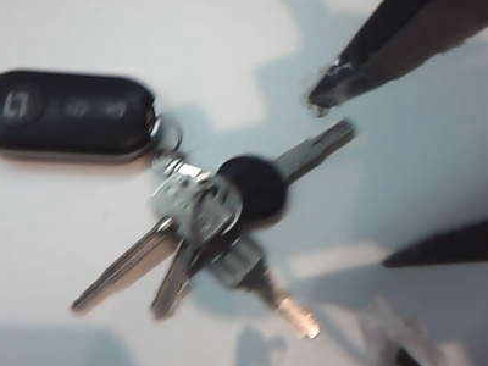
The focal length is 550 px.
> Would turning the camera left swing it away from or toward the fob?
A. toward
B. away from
A
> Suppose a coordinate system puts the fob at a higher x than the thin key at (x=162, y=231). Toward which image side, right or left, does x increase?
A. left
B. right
A
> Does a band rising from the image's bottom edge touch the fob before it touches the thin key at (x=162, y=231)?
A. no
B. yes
A
